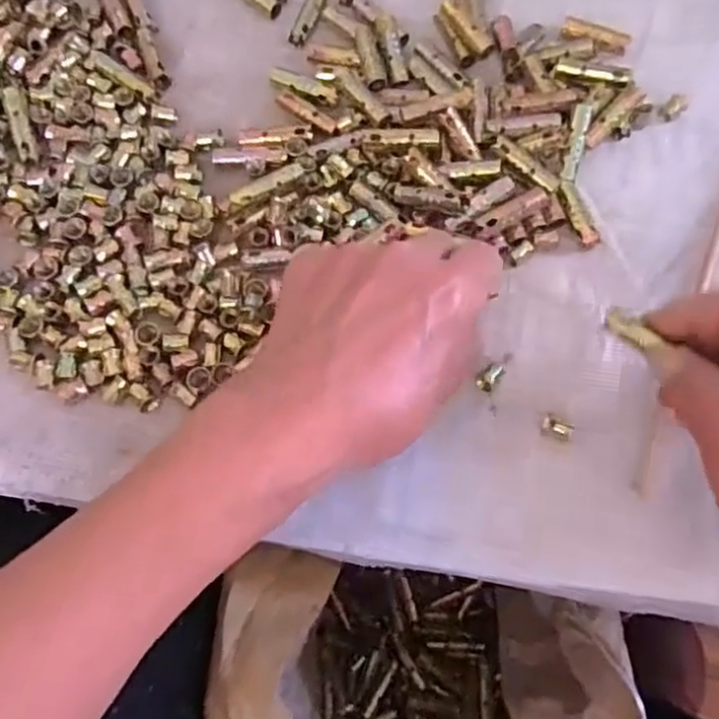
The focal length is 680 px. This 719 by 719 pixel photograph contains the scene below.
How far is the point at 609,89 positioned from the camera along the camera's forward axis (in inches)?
14.25

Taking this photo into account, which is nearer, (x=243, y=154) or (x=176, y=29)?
(x=243, y=154)

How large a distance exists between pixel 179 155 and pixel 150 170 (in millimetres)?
18

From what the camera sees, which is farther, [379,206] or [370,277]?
[379,206]

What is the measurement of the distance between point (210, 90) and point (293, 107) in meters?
0.05

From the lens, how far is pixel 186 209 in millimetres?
358

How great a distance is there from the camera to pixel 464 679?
52.0 centimetres

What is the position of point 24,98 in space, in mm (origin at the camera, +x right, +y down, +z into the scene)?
(-187, -146, 376)

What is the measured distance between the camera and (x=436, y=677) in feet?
1.70

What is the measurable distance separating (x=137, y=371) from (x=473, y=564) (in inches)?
7.20

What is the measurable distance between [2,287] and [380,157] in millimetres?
207

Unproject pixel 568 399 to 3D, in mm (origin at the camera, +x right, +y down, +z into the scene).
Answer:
(102, 19, 329)

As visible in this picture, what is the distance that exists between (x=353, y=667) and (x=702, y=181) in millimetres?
410

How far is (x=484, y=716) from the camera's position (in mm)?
510

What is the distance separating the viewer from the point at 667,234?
0.36 metres

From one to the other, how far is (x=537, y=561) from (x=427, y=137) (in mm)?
220

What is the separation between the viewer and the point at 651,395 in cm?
31.7

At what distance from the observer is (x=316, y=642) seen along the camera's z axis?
1.736ft

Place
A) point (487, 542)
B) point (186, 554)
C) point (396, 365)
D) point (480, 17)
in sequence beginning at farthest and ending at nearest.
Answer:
1. point (480, 17)
2. point (487, 542)
3. point (396, 365)
4. point (186, 554)

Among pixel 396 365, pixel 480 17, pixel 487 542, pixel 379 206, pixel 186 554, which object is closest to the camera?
pixel 186 554

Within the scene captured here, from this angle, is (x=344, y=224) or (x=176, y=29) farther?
(x=176, y=29)

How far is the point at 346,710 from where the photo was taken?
50.8 cm

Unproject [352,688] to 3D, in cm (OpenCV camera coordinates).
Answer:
(-0.5, 24.1, 51.6)
